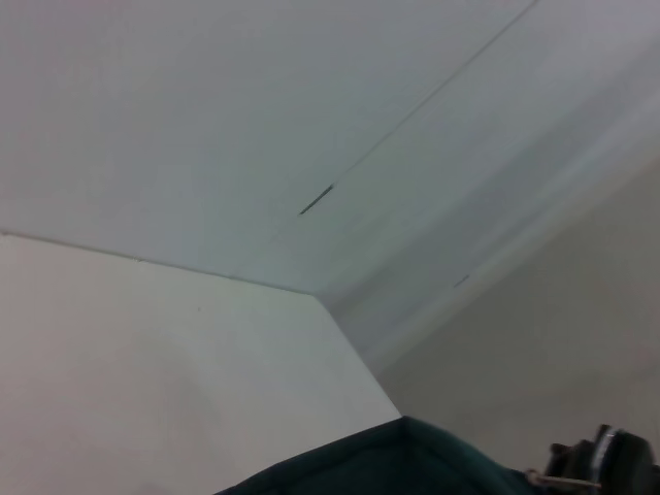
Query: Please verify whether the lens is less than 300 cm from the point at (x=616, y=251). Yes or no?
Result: yes
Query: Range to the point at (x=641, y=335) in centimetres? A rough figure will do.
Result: 143 cm, roughly.
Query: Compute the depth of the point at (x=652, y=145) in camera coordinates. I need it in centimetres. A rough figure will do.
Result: Approximately 126 cm.
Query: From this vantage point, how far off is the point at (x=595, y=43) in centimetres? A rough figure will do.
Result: The point at (x=595, y=43) sits about 67 cm away.
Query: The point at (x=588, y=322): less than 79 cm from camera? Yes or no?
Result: no
